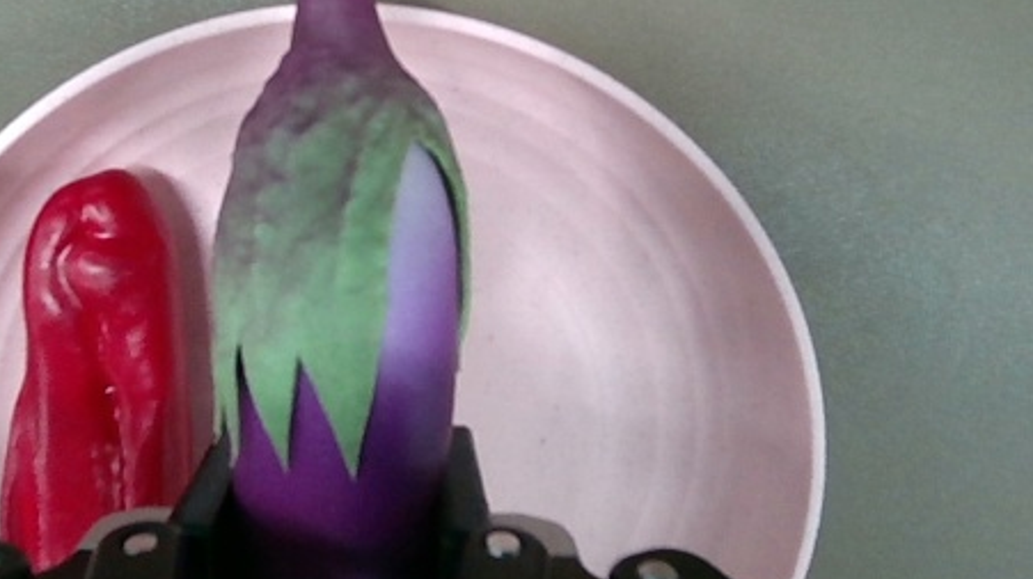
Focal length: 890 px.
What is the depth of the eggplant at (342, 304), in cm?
11.7
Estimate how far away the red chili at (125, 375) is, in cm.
17.1
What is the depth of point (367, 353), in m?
0.109
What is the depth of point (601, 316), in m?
0.197
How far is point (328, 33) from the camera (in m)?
0.122
